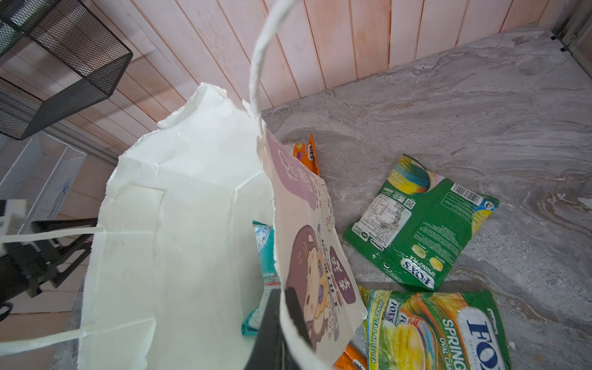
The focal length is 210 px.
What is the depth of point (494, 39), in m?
0.383
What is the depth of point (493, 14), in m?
0.361
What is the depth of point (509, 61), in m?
0.361
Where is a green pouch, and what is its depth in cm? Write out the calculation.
Location: (423, 221)
Edge pixels: (383, 272), (450, 179)
Span in the image = √((450 − 383)² + (272 − 179)²) = 115 px
True span ≈ 16.1 cm
Depth = focal length × true span / span in the image = 210 × 16.1 / 115 = 29.4 cm
